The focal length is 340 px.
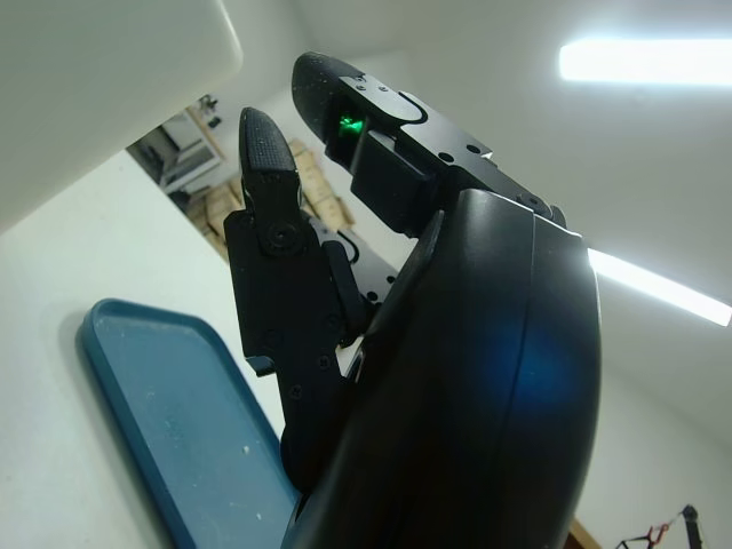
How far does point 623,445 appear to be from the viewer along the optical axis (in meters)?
2.88

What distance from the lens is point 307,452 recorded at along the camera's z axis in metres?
0.07

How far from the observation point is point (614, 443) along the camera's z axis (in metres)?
2.90

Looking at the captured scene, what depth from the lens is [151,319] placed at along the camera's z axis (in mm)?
246

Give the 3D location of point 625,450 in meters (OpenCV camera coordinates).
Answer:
(2.308, 1.540, 2.857)

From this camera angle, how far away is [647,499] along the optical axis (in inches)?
103.16

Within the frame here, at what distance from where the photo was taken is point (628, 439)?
2900mm

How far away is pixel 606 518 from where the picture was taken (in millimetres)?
2605

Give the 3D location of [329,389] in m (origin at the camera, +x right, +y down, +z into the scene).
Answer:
(-0.005, 0.026, 0.073)

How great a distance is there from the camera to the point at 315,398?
0.07 metres

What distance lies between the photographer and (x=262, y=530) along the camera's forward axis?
0.754 feet

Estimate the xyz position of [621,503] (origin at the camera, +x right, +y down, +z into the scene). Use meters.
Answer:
(2.127, 1.863, 2.641)
